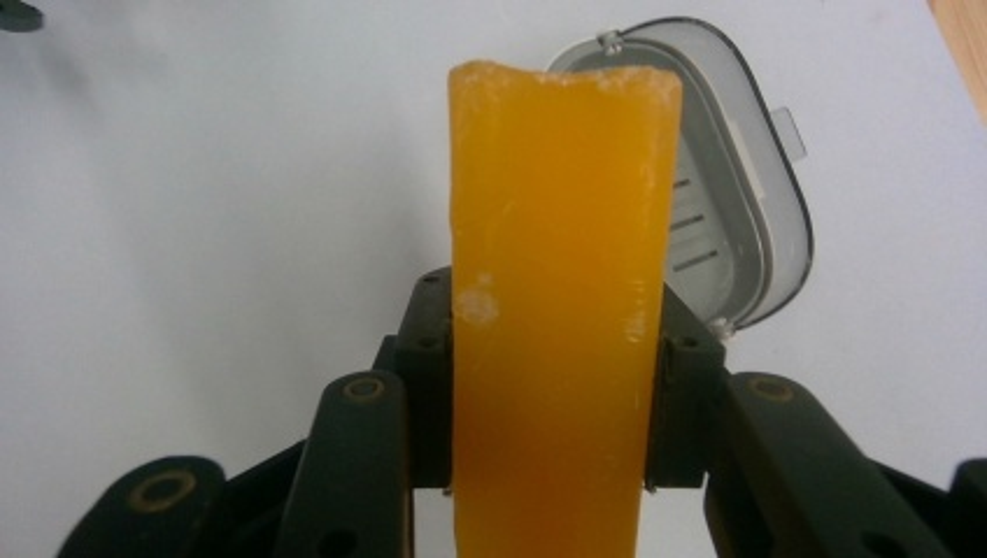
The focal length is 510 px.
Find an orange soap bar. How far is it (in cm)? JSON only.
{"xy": [564, 136], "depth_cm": 6.8}
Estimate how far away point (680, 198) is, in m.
0.213
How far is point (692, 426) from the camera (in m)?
0.078
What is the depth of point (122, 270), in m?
0.220
